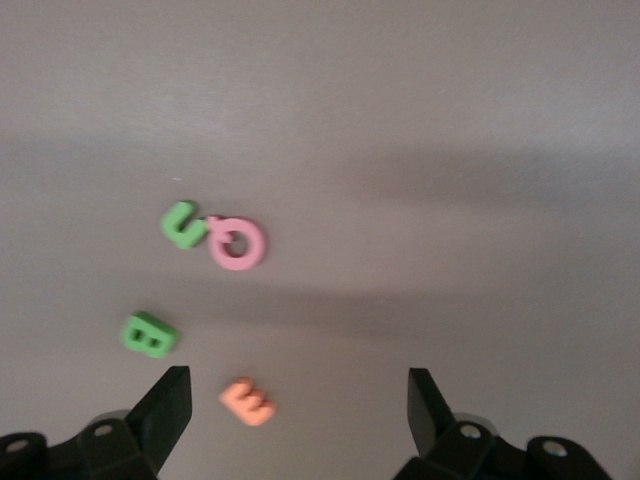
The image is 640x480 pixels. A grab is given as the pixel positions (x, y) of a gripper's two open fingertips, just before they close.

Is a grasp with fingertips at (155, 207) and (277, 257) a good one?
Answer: Yes

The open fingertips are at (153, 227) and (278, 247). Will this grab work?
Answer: Yes

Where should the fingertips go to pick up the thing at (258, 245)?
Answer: [[180, 258], [261, 208]]

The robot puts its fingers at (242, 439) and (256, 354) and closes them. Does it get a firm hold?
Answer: Yes

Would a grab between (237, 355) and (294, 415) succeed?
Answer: No

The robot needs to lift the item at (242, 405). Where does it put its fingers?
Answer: [[229, 416], [270, 381]]

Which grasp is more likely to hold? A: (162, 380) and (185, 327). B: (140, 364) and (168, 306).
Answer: B

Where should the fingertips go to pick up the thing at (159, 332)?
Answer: [[139, 360], [164, 307]]

